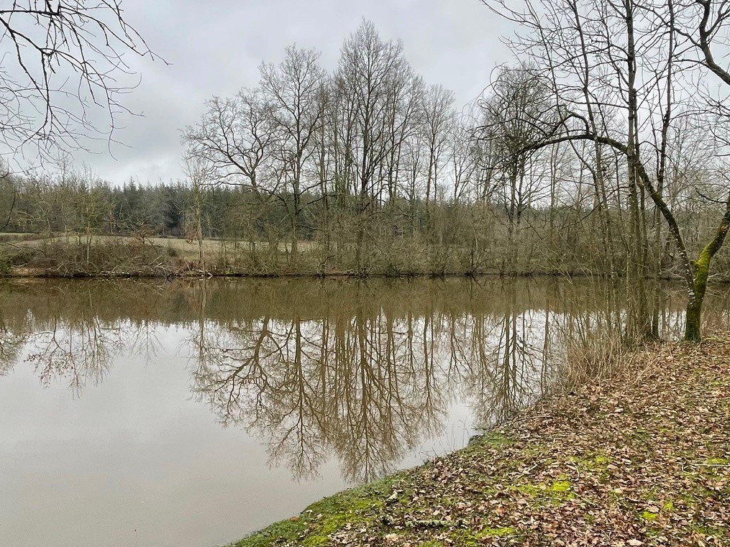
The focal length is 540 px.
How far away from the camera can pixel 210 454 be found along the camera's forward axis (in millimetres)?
8437

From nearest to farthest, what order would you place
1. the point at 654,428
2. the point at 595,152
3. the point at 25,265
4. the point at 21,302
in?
the point at 654,428 → the point at 595,152 → the point at 21,302 → the point at 25,265

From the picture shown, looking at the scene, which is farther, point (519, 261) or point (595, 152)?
point (519, 261)

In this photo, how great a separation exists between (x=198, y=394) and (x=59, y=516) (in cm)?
552

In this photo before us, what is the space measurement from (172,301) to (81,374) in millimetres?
14370

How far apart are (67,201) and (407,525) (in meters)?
37.2

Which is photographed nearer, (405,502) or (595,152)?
(405,502)

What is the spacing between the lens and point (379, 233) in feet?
127

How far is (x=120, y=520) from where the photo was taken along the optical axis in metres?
6.38

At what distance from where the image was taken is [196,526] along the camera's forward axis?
6.25m

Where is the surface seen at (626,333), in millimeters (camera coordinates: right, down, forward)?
(6621, 1564, 13310)

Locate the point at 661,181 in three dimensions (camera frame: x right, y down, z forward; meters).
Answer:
(6.60, -1.96, 12.05)

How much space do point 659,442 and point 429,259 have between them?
33591 millimetres

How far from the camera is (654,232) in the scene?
16912 millimetres

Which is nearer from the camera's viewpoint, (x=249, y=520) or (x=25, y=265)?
(x=249, y=520)

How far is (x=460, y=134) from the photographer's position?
3999 cm

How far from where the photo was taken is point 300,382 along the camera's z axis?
1326cm

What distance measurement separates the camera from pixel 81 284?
34.6 m

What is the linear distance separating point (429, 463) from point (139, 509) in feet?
12.9

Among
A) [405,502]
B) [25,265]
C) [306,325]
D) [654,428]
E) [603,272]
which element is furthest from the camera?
[25,265]

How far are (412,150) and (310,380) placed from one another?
30837mm

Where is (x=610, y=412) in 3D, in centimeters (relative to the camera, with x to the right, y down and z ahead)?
(391, 225, 828)

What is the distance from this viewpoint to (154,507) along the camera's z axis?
22.1 ft
